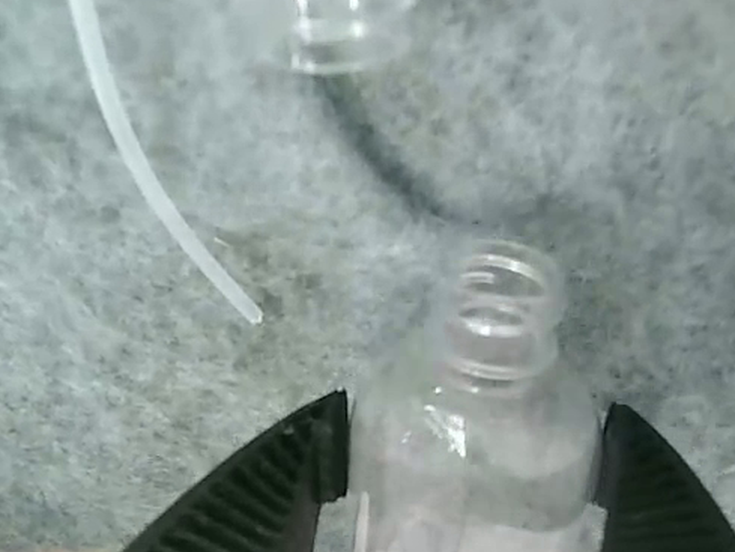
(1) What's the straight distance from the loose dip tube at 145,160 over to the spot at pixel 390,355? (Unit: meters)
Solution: roughly 0.053 m
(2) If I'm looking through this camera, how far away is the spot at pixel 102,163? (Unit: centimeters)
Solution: roughly 11.6 cm
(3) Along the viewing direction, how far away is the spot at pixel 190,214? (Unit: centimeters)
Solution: roughly 11.9 cm
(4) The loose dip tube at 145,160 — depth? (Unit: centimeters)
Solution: roughly 11.4 cm
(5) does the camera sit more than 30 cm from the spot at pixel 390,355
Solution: no
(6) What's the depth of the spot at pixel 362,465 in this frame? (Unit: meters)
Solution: roughly 0.117 m
